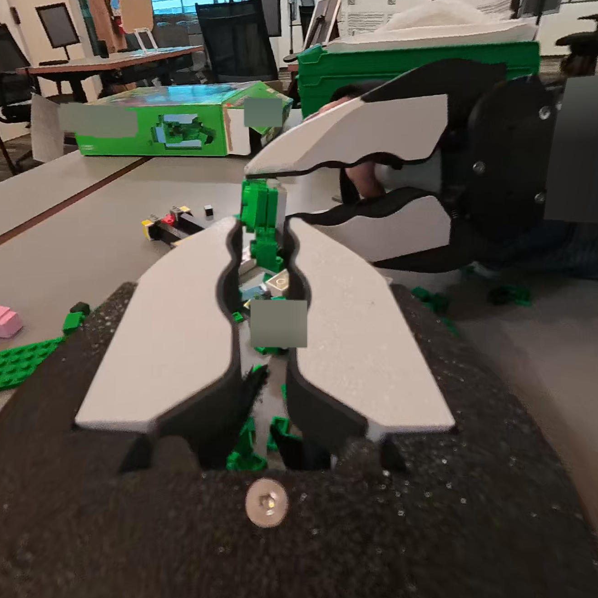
The spot at pixel <476, 400> is at a depth of 2.9 inches.
The depth at the spot at pixel <264, 358> is 8.8 inches.
The picture puts the spot at pixel <103, 272> at a depth of 11.6 inches.
Checking the spot at pixel <259, 437> against the spot at pixel <560, 366>, the farther from the camera turns out to be the spot at pixel <560, 366>.
Depth-wise, of the spot at pixel <338, 560> and the spot at pixel <51, 35>, the nearer is the spot at pixel <338, 560>.
